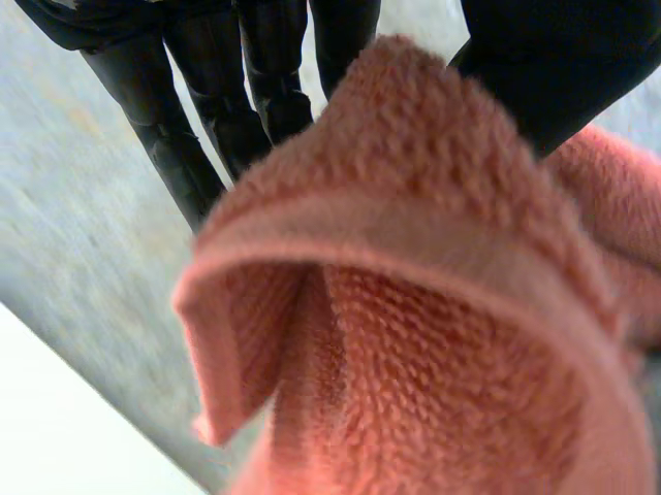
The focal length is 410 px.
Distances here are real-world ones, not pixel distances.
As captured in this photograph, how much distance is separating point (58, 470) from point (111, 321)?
6.37 inches

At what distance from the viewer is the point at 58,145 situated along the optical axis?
492mm

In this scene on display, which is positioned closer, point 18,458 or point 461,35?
point 18,458

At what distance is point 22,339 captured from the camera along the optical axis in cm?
47.8

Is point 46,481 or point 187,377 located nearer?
point 46,481

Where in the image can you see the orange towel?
(434, 340)

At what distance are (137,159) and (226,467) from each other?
1.314ft

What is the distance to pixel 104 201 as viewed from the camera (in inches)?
19.50

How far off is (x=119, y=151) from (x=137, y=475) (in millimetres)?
386

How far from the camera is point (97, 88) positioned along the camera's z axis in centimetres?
49.7

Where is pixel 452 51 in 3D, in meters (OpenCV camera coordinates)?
(0.162, -0.267, 0.536)

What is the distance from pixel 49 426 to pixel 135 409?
8.9cm

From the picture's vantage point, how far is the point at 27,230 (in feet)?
1.60

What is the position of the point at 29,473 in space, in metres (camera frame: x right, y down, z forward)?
(-0.296, 0.219, 0.395)

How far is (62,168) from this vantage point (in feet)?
1.61

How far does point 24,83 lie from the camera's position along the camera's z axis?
1.609 feet

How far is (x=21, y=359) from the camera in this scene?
0.47 m
